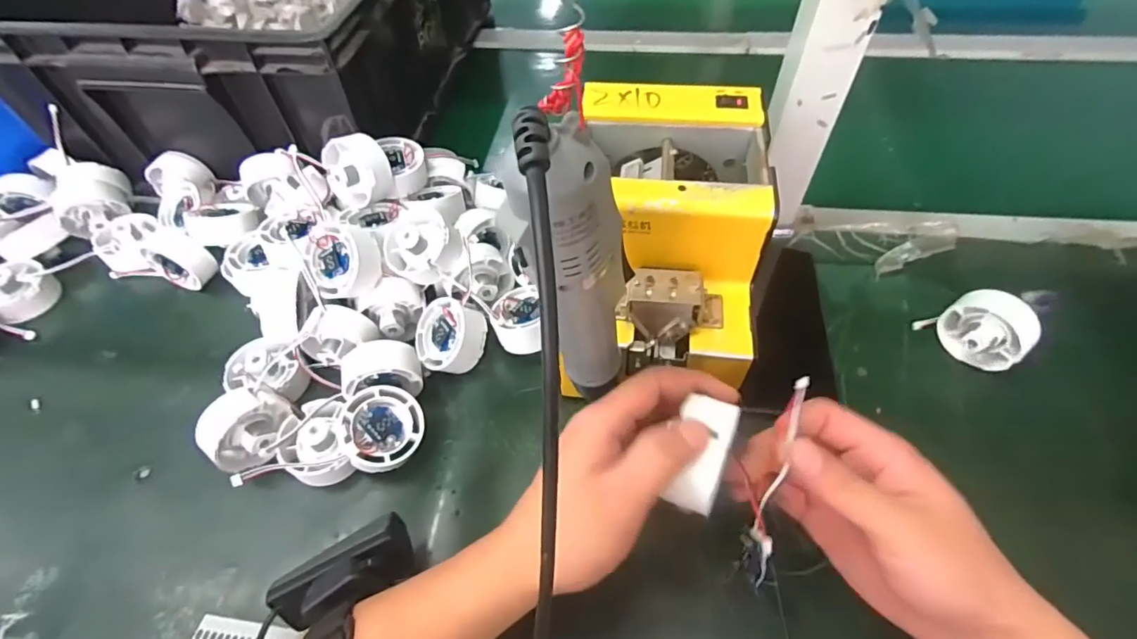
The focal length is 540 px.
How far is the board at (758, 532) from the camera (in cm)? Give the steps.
Endpoints: (799, 378), (754, 586)
Physical span ≈ 10.4 cm
Span in the image = √((799 − 754)² + (586 − 378)²) = 213 px
Distance from the camera = focal length × physical span / span in the image = 540 × 10.4 / 213 = 26.4 cm
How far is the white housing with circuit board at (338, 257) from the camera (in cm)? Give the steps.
Endpoints: (304, 258), (381, 258)
Physical span ≈ 5.7 cm
Span in the image = 381 − 304 = 77 px
Distance from the camera = focal length × physical span / span in the image = 540 × 5.7 / 77 = 40.0 cm
